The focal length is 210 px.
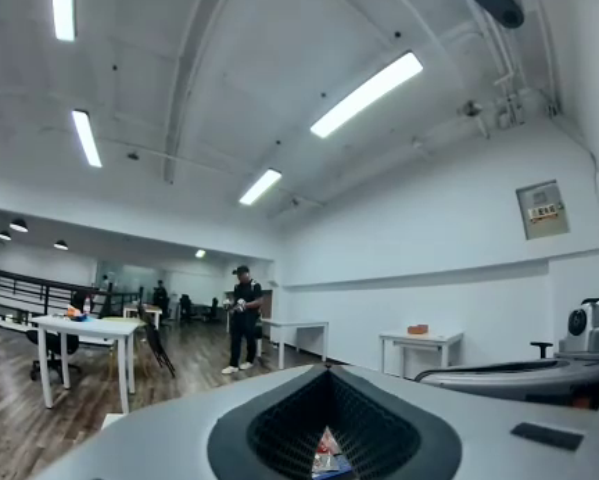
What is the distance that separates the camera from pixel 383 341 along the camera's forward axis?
208.3cm

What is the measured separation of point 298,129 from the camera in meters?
2.88

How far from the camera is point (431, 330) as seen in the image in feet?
6.85

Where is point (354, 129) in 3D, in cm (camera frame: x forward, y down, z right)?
(272.2, -155.5, 72.6)

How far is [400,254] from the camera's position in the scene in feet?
8.79

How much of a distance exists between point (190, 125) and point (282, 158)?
1515 millimetres

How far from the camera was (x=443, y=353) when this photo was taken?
1.51 metres

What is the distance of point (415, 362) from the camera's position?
2144 millimetres

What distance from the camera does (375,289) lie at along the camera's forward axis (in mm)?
2956

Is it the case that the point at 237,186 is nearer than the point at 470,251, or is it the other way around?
the point at 470,251

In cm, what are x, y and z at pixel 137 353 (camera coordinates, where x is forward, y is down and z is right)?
(278.1, 177.1, -274.2)

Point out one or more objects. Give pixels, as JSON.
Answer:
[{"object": "packets", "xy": [326, 448]}]

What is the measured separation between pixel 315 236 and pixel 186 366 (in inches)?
128.76

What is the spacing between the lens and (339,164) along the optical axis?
3.46 meters

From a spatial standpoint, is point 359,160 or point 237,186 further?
point 237,186

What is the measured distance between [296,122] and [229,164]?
1.57 m

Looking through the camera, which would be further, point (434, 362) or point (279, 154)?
point (279, 154)

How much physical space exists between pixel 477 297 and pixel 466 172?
5.031 feet
